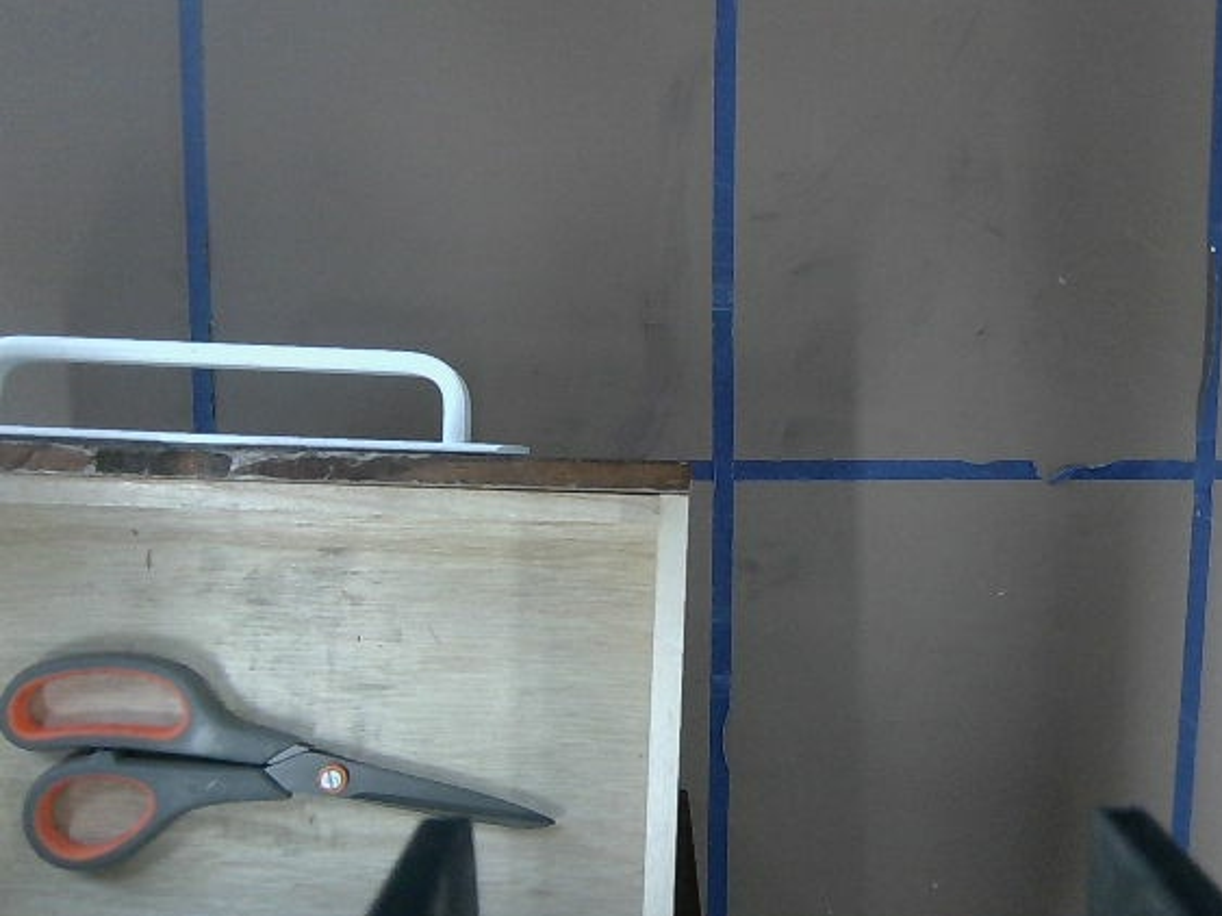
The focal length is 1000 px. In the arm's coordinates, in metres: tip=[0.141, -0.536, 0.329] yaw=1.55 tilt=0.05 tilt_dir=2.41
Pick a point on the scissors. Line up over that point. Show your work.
Scissors: pixel (166, 754)
Where the gripper would land: (702, 547)
Offset right in the picture: about -0.200 m
Offset up in the picture: about -0.054 m
Picture right, in the arm's axes = (cos(yaw), sin(yaw)) = (cos(1.55), sin(1.55)) = (0.021, 1.000)
Picture up, in the arm's axes = (-sin(yaw), cos(yaw)) = (-1.000, 0.021)
Move = offset right * picture right + offset up * picture up = -0.200 * (0.021, 1.000) + (-0.054) * (-1.000, 0.021) = (0.050, -0.201) m
New position = tip + move = (0.141, -0.536) + (0.050, -0.201) = (0.191, -0.737) m
Length of the move = sqrt(0.050^2 + (-0.201)^2) = 0.207 m
Already lined up (within 0.02 m)? 0.207 >= 0.02, so no
